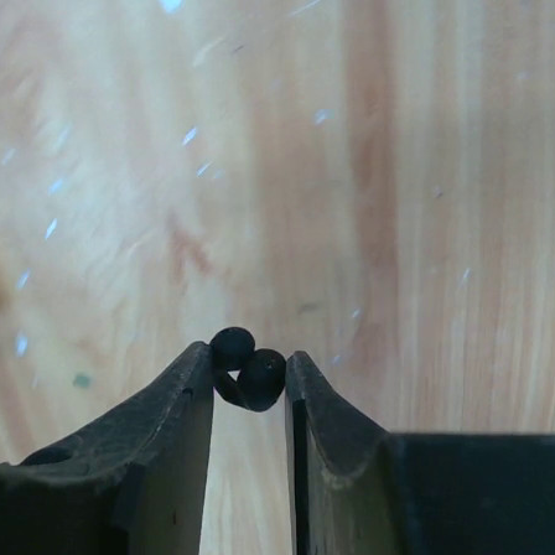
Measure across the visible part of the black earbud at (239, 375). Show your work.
Physical size: about 1.6 cm
Edges: (224, 398), (258, 349)
Size in pixels = sqrt((258 - 224)^2 + (398 - 349)^2) = 60 px
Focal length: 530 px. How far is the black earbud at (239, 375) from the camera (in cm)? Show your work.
Depth = focal length * physical size / size in pixels = 530 * 1.6 / 60 = 14.1 cm
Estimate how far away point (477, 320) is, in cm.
19.2
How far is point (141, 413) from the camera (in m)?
0.097
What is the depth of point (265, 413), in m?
0.206
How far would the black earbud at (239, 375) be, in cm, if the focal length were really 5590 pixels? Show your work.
Depth = focal length * physical size / size in pixels = 5590 * 1.6 / 60 = 149.1 cm
